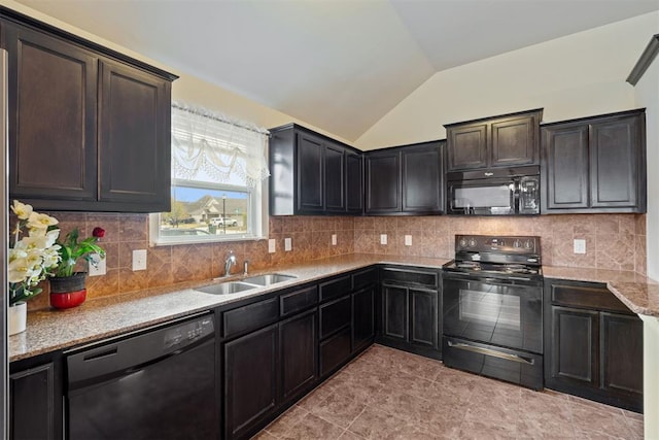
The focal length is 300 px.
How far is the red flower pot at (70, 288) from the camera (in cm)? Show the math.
Opposite edges: (74, 272), (74, 307)
True size ≈ 18.6 cm
Size in the image = 307 - 272 = 35 px
Depth = focal length × true size / size in the image = 300 × 18.6 / 35 = 159.4 cm
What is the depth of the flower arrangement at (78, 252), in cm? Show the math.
Opposite edges: (59, 252), (105, 252)
True size ≈ 24.3 cm
Size in the image = 105 - 59 = 46 px
Depth = focal length × true size / size in the image = 300 × 24.3 / 46 = 158.5 cm
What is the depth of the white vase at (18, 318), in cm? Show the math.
Opposite edges: (17, 302), (17, 334)
True size ≈ 13.4 cm
Size in the image = 334 - 302 = 32 px
Depth = focal length × true size / size in the image = 300 × 13.4 / 32 = 125.6 cm
